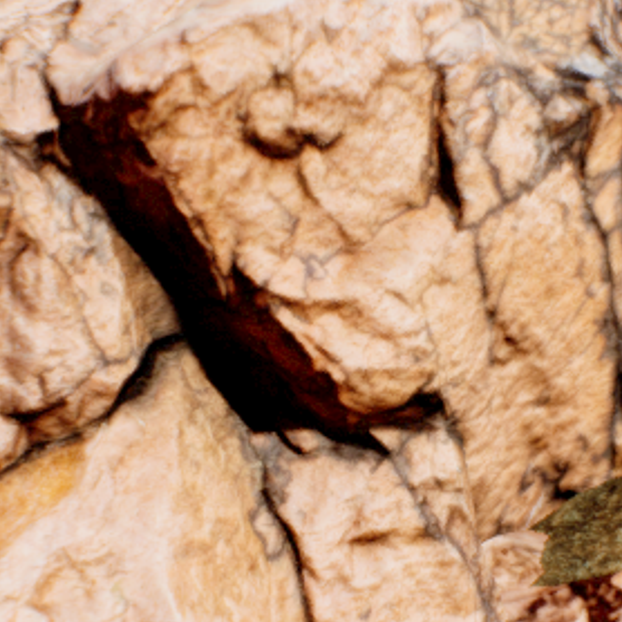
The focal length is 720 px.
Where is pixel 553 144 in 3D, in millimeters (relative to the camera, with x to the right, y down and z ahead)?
(5486, -3635, 16263)

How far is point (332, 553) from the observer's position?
51.3ft

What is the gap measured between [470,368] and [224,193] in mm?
6671

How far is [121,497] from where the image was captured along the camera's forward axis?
14.6 metres

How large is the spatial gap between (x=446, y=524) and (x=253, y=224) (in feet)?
25.9

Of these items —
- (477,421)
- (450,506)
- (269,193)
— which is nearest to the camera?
(269,193)

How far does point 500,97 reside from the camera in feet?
52.0

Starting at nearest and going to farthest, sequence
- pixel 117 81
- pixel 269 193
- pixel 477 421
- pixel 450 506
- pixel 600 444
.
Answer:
pixel 117 81, pixel 269 193, pixel 450 506, pixel 477 421, pixel 600 444

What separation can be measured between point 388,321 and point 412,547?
17.2ft

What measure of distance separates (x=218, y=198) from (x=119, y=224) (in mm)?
2503

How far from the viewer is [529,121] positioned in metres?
16.0

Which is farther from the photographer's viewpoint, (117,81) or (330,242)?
(330,242)

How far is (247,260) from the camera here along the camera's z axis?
14.9 metres

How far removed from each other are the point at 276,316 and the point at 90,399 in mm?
4104

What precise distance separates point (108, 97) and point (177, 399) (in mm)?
6332

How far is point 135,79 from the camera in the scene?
1377cm

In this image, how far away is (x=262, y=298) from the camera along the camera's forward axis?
590 inches

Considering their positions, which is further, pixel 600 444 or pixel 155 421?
pixel 600 444

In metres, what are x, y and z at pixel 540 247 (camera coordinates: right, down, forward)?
(5.33, -1.39, 16.47)

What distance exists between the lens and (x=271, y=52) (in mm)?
14091

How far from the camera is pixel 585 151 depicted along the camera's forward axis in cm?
1658

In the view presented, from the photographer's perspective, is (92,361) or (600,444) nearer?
(92,361)

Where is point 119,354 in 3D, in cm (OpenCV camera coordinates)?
(-389, 99, 1512)
